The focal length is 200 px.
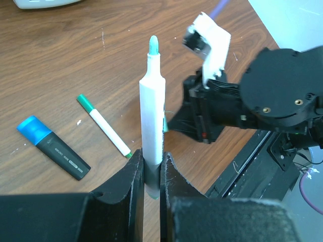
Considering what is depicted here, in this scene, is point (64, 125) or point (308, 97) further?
point (64, 125)

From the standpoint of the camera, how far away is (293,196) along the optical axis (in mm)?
457

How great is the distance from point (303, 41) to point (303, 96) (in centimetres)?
64.3

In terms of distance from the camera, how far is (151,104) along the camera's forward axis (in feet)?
0.31

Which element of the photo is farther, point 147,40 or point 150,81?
point 147,40

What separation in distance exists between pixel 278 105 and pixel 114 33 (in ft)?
1.05

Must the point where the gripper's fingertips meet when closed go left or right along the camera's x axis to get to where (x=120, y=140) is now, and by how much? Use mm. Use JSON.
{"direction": "left", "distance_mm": 60}

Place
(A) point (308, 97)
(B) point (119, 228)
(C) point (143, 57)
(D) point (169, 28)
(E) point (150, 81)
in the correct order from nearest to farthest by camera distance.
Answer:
(B) point (119, 228) < (E) point (150, 81) < (A) point (308, 97) < (C) point (143, 57) < (D) point (169, 28)

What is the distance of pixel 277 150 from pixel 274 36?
17.14 inches

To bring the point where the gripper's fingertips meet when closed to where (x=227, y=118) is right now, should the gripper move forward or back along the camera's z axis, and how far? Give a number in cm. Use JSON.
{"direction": "forward", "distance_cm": 9.6}

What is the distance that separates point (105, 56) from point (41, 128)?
0.16 metres

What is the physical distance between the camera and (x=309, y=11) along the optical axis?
0.58 m

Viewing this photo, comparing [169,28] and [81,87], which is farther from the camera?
[169,28]

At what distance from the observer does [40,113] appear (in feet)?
0.90

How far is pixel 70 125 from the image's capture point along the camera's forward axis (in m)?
0.29

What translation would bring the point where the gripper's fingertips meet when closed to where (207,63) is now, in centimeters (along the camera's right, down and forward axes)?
(5.9, -9.4, 8.3)

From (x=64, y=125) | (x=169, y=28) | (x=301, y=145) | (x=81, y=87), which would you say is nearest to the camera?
(x=64, y=125)

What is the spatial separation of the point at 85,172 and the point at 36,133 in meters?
0.08

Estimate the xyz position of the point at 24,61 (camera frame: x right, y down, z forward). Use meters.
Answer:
(-0.204, -0.089, 0.283)

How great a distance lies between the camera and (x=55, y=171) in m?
0.26

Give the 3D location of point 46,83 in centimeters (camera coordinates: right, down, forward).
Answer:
(-17.5, -5.8, 28.8)

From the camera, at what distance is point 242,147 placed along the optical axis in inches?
17.27

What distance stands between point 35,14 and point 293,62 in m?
0.36

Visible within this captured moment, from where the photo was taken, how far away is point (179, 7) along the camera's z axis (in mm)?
465

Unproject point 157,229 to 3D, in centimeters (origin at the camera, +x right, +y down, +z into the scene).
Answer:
(-1.2, 16.7, 30.4)

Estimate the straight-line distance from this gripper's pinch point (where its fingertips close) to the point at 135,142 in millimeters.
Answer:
183

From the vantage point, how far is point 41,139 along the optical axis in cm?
25.2
